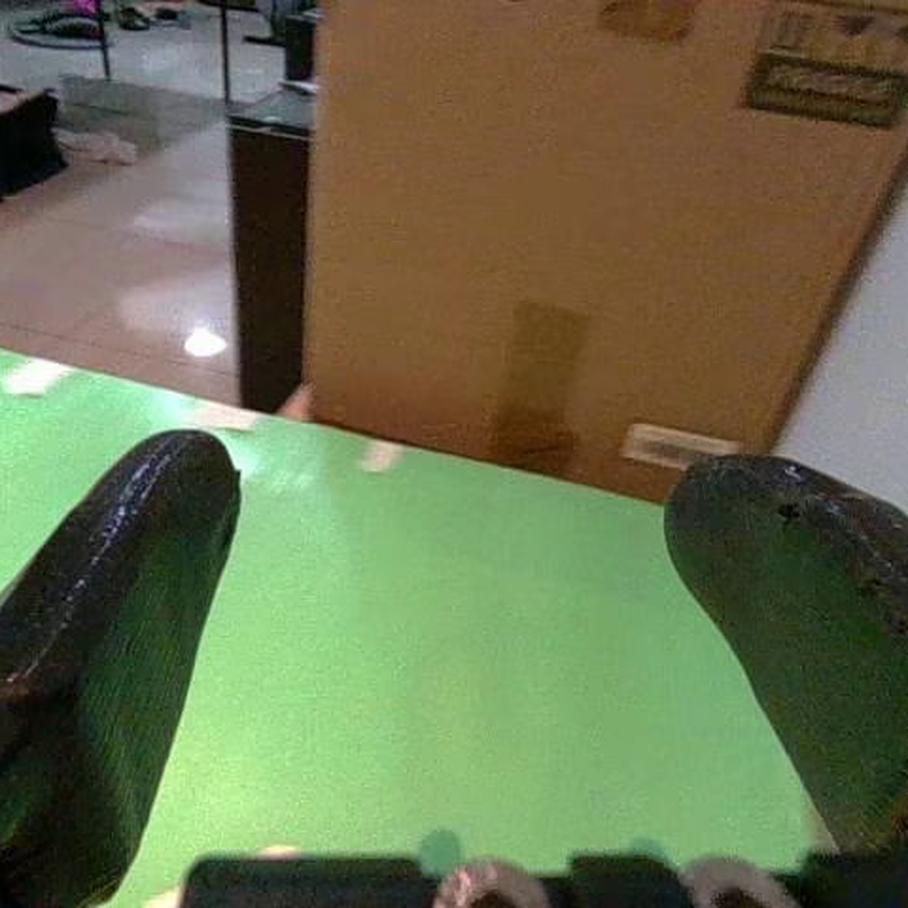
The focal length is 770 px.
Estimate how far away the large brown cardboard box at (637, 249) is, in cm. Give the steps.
True size: about 32.2 cm
Endpoints: (313, 249), (861, 249)
Size in pixels = 861 - 313 = 548 px
Distance = focal length * true size / size in pixels = 770 * 32.2 / 548 = 45.2 cm
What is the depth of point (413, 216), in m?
0.472
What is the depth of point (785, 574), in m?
0.079
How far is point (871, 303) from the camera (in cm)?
41.2
